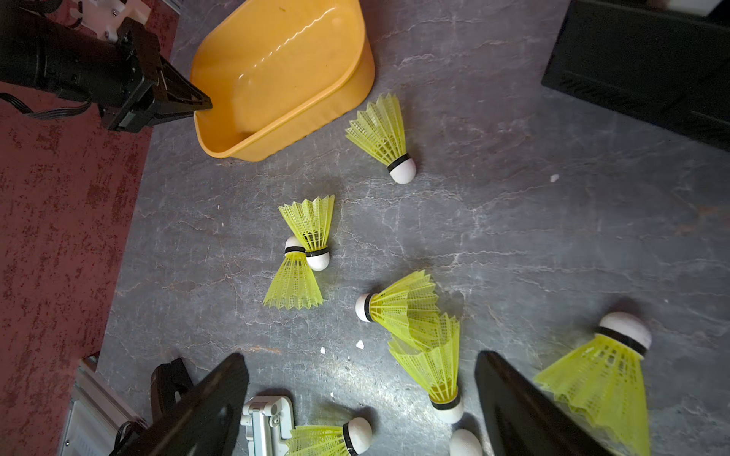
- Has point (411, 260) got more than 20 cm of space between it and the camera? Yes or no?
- Yes.
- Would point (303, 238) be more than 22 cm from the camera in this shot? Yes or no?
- Yes.
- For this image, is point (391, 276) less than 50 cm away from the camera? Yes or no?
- Yes.
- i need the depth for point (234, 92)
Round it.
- 39 cm.
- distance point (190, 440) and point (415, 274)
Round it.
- 20 cm.
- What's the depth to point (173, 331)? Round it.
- 41 cm.
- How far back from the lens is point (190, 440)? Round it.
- 6 cm.
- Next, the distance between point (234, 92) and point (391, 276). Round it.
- 35 cm.
